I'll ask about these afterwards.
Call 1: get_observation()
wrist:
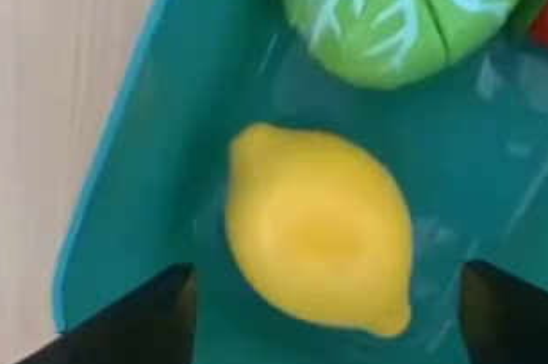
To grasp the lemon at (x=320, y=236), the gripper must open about 0.04 metres.
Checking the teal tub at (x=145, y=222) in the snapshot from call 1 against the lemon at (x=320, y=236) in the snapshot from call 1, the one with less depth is the lemon.
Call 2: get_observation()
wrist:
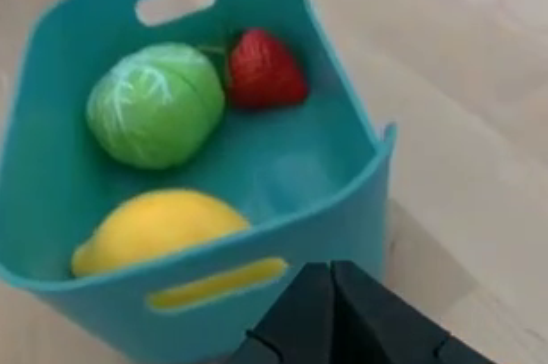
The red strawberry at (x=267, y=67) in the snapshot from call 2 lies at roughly 0.22 metres from the camera.
